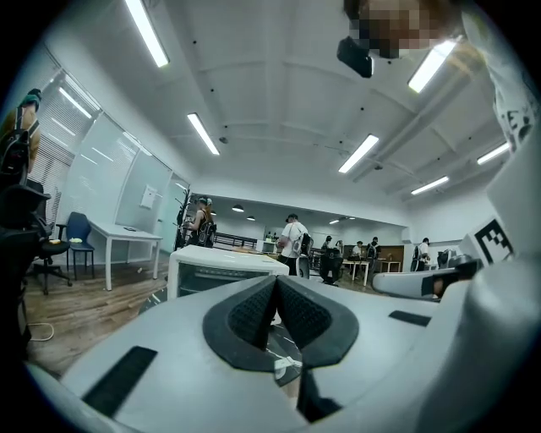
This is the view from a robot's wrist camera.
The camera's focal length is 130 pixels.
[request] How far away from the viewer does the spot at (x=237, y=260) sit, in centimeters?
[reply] 41.8
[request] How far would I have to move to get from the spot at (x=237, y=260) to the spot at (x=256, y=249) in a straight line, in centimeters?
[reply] 241.7
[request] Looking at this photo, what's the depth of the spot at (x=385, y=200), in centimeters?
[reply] 368.9
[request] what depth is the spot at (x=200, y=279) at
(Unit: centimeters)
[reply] 52.7
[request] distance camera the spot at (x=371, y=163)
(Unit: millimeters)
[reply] 2966
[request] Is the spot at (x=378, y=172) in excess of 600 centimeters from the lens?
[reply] No.
